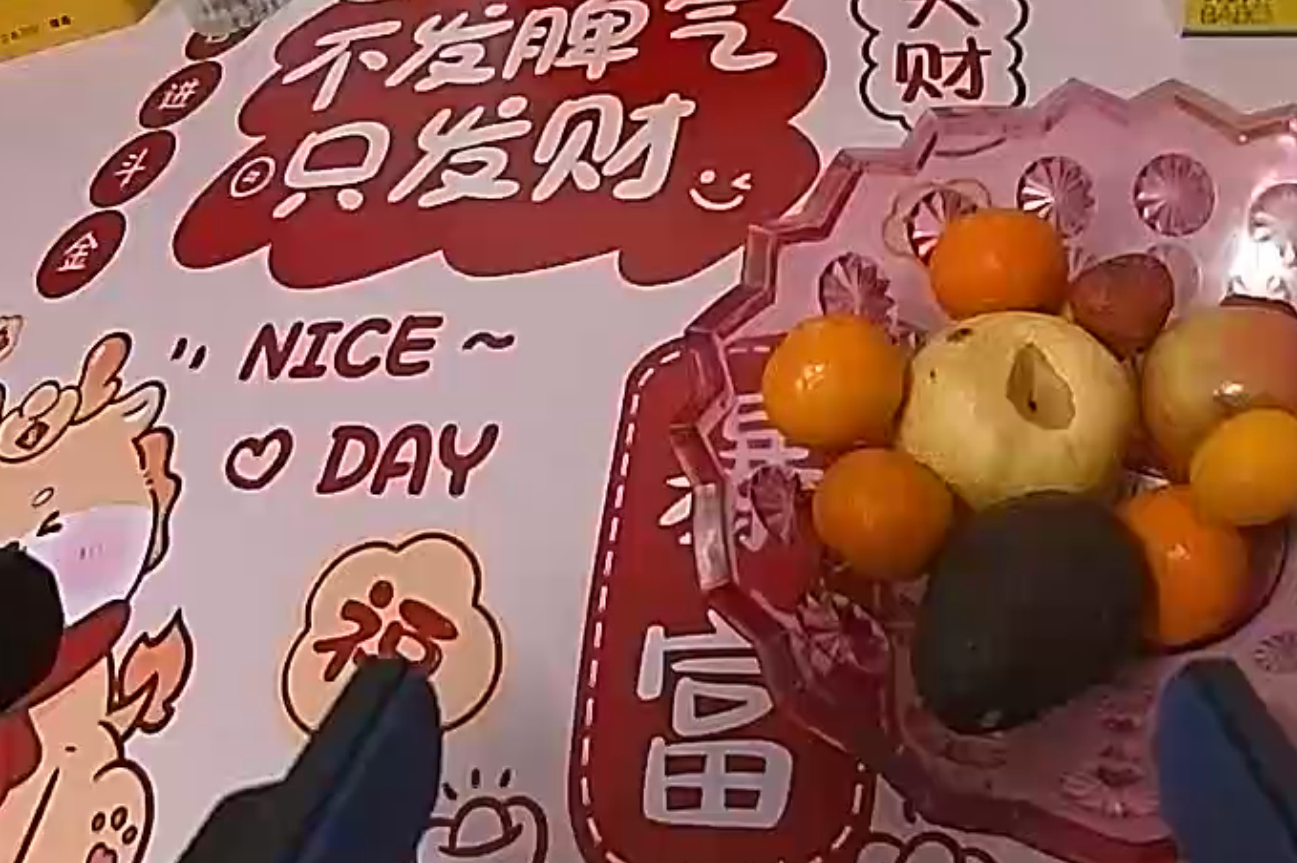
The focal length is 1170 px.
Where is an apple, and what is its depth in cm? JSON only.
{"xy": [1020, 403], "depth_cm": 33.0}
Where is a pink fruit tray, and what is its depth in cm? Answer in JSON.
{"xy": [1254, 207], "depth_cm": 38.6}
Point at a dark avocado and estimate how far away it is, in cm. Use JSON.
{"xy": [1032, 611], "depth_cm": 27.5}
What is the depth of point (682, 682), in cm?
34.6
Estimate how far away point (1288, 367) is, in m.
0.31
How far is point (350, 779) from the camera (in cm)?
9.7
